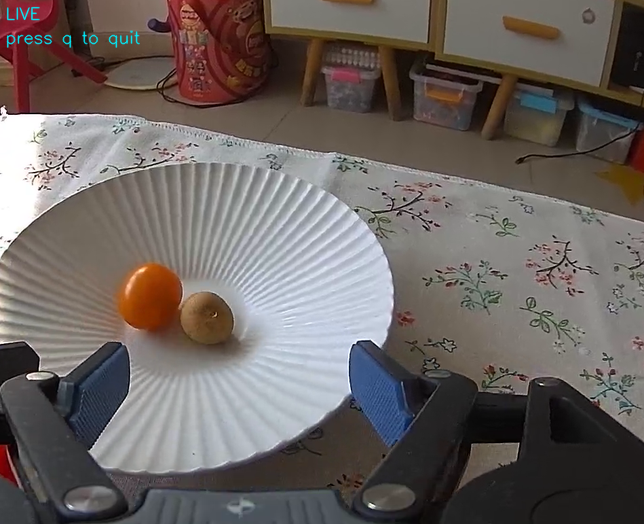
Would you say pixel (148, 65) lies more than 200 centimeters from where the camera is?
No
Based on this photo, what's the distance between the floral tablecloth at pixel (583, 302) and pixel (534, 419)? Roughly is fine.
25 centimeters
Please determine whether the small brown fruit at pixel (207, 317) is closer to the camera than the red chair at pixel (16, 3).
Yes
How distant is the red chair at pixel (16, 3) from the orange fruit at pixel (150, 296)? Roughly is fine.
138 centimeters
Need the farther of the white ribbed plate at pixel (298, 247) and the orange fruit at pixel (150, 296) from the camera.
The white ribbed plate
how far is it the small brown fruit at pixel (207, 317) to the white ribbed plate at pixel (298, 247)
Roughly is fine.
7 centimeters
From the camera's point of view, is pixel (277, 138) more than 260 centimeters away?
No
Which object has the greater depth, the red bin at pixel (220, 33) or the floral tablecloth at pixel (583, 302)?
The red bin
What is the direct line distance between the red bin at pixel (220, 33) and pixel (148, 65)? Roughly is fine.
40 centimeters
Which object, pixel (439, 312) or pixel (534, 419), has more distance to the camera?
Pixel (439, 312)
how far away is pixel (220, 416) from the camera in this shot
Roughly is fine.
20 centimeters
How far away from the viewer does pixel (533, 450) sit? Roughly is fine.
7 centimeters
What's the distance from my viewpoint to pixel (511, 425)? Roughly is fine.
9 centimeters
